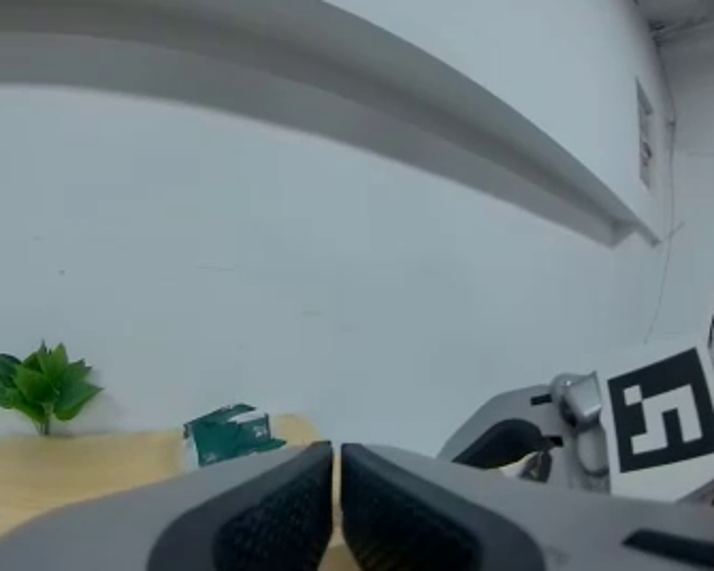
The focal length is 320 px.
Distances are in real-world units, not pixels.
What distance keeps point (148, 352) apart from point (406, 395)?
633mm

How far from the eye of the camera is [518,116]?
27.12 inches

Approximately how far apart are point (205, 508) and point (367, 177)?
681mm

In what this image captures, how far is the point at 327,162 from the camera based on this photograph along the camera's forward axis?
2.041 feet

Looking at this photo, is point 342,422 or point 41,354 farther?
point 342,422

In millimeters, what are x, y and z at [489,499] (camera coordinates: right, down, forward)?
(31, 50, 64)

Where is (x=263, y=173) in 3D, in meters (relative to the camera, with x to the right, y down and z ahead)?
(-0.172, -0.208, 0.560)

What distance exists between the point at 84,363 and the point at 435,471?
61.0cm

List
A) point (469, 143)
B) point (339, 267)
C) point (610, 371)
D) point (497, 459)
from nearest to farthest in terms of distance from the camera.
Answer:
point (610, 371) → point (497, 459) → point (339, 267) → point (469, 143)

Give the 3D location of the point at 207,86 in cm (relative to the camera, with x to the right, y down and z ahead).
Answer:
(-25.8, -35.2, 47.8)

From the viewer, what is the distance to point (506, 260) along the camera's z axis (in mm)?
985

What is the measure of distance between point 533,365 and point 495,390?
263mm

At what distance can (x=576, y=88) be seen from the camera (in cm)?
85.1

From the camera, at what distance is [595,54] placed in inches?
37.49

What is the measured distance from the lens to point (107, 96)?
0.40 m

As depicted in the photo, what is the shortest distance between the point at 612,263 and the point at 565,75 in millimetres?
1246

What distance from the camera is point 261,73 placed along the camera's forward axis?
52.1cm

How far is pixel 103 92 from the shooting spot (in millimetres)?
390

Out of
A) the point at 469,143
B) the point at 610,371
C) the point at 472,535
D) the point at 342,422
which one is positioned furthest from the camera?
the point at 469,143

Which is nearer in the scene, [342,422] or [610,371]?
[610,371]

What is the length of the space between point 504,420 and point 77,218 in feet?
2.04

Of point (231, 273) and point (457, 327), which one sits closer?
point (231, 273)

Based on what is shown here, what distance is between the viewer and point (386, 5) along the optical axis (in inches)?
17.95
